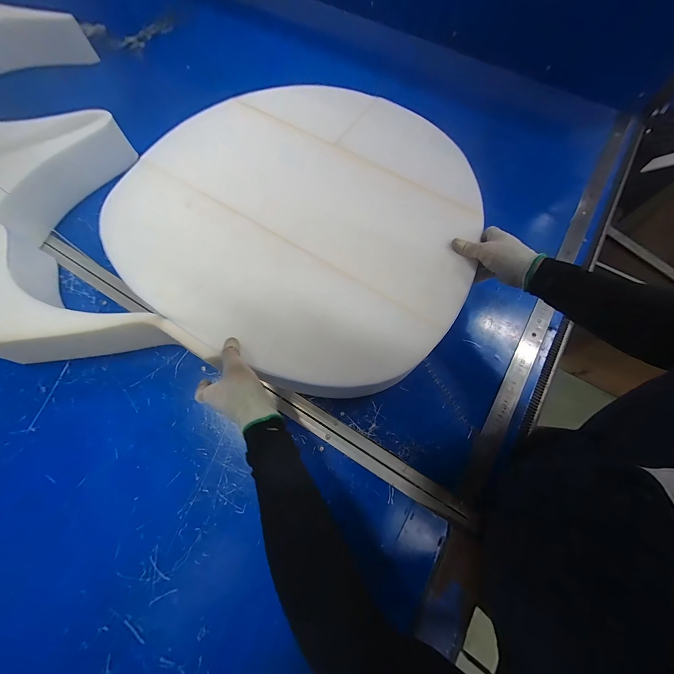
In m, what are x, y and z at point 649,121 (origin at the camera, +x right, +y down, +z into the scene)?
(0.900, -0.621, 0.859)

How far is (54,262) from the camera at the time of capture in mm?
641

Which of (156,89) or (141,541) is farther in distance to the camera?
(156,89)

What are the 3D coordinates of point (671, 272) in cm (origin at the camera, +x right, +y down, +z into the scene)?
(95.9, -18.4, 85.7)

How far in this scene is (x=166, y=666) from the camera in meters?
0.41

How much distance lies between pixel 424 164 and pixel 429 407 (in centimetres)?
60.7

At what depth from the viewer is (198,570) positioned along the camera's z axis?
0.46 m

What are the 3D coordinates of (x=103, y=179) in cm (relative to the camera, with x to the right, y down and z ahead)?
(-54.7, -37.0, 69.9)

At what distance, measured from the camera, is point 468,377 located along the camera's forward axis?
555 mm

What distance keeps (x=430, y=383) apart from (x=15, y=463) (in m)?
0.73

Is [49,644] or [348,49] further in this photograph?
[348,49]

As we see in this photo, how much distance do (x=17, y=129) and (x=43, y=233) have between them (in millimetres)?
239

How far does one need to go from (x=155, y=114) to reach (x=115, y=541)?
4.349 feet

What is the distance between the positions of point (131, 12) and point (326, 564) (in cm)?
185.6

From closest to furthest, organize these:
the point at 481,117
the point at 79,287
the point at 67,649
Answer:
the point at 67,649 < the point at 79,287 < the point at 481,117

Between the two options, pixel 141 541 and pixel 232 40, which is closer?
pixel 141 541

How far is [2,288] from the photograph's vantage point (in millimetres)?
495

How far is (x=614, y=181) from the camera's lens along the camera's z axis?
0.76 m

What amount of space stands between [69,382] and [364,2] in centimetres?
164.4

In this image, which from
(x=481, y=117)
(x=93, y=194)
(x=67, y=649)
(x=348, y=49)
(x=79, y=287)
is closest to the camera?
(x=67, y=649)

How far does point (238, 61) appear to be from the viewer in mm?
1078

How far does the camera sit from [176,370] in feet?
1.84

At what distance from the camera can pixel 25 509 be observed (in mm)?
480
